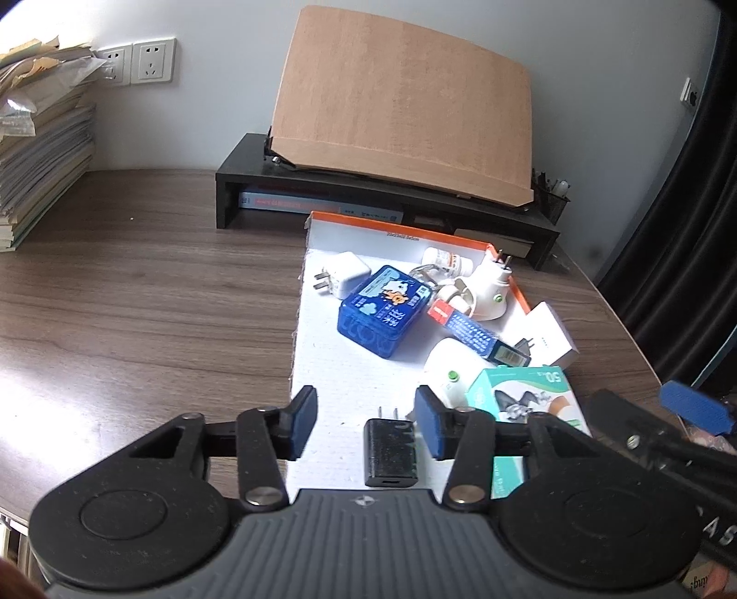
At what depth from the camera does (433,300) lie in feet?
1.130

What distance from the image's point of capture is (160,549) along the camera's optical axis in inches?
1.55

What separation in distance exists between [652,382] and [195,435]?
559 mm

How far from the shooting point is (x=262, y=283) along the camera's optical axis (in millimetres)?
342

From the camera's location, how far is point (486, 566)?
1.61 inches

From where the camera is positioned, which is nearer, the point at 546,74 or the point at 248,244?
the point at 248,244

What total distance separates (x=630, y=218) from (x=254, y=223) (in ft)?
3.054

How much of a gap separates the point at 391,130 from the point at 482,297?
254mm

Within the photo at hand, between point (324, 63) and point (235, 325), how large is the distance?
1.194 ft

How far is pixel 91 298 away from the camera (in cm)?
26.9

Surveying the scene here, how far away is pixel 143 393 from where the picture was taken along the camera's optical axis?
0.726 feet

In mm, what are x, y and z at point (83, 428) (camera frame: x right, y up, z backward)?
(-213, -85, -182)

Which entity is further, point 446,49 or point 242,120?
point 242,120

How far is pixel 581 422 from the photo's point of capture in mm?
187

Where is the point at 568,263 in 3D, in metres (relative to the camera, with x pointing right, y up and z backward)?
(0.384, 0.098, -0.572)

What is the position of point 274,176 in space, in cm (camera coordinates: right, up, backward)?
(-10.7, 16.0, -36.5)

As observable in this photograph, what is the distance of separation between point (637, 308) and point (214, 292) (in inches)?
36.10

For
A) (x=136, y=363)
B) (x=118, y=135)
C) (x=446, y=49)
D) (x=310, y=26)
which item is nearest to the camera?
(x=136, y=363)

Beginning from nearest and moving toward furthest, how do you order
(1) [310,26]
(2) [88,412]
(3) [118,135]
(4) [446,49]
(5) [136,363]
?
(2) [88,412] → (5) [136,363] → (1) [310,26] → (4) [446,49] → (3) [118,135]

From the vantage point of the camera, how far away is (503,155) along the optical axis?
17.77 inches

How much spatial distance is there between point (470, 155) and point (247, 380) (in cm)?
41.4

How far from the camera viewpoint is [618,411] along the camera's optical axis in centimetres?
11.3

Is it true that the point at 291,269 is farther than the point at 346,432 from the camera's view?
Yes
